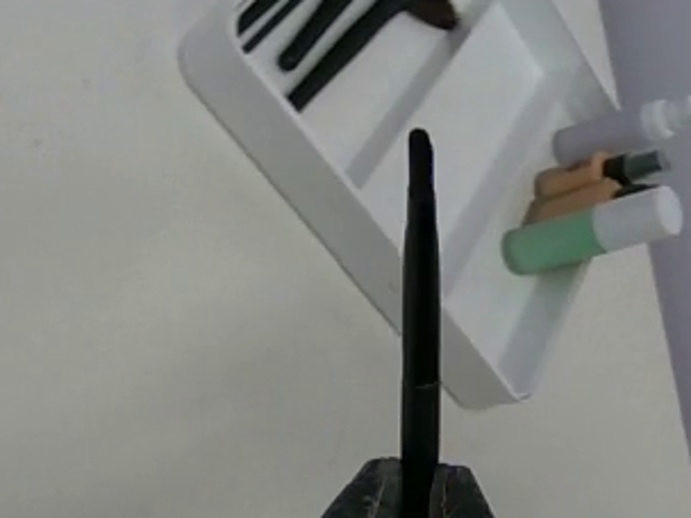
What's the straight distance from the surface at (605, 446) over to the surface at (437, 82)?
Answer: 28.6 centimetres
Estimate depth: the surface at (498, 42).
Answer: 63.6 centimetres
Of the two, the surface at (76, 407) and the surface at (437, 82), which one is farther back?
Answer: the surface at (437, 82)
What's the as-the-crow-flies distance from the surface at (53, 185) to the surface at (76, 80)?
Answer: 5.0 centimetres
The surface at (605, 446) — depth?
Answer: 63.1 centimetres
